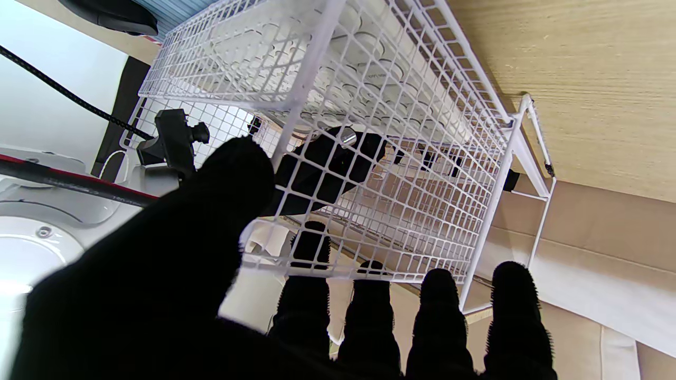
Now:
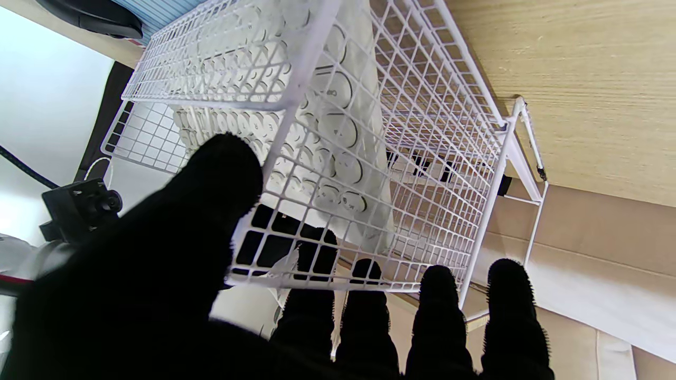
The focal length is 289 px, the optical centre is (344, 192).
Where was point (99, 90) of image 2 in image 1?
[115, 84]
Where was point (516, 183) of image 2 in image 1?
[523, 179]
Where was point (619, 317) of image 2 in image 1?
[624, 313]
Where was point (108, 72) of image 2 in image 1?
[122, 66]
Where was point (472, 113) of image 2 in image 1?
[476, 109]
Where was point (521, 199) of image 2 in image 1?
[528, 194]
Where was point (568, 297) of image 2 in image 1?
[573, 292]
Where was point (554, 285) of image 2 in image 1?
[559, 281]
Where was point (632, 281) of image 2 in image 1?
[639, 277]
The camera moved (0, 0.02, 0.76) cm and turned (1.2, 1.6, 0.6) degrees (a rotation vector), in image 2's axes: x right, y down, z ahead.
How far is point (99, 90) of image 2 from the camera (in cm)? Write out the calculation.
Same point in image 1: (115, 84)
Lens distortion: small
With the camera's turn undone = (115, 84) rotated by (-1.2, -1.6, -0.6) degrees = (102, 91)
Parallax in x = 102 - 99 = 3 px, too small to triangulate
Estimated depth ≈ 65.6 cm
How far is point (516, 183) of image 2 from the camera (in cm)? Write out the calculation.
Same point in image 1: (523, 179)
Lens distortion: small
With the camera's turn undone = (523, 179) rotated by (-1.2, -1.6, -0.6) degrees = (512, 183)
Parallax in x = 512 - 516 = -4 px, too small to triangulate
Estimated depth ≈ 40.3 cm
